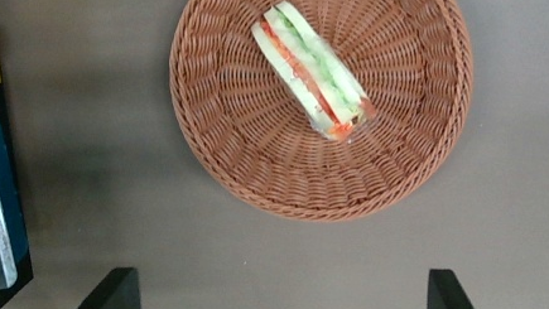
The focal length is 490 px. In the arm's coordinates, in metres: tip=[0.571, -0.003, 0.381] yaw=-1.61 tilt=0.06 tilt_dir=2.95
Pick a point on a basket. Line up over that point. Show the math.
Basket: at (384, 9)
Going straight down, the gripper lands at: (310, 110)
Gap right in the picture ≈ 0.074 m
Gap up in the picture ≈ 0.083 m
Picture right, in the arm's axes = (cos(yaw), sin(yaw)) = (cos(-1.61), sin(-1.61)) = (-0.039, -0.999)
Picture up, in the arm's axes = (-sin(yaw), cos(yaw)) = (0.999, -0.039)
Move = gap right × picture right + gap up × picture up = 0.074 × (-0.039, -0.999) + 0.083 × (0.999, -0.039) = (0.080, -0.077) m
Target = tip + move = (0.571, -0.003) + (0.080, -0.077) = (0.651, -0.080) m
Length of the move = √(0.080² + (-0.077)²) = 0.111 m
Lined up to begin with (within 0.02 m)? 0.111 ≥ 0.02, so no
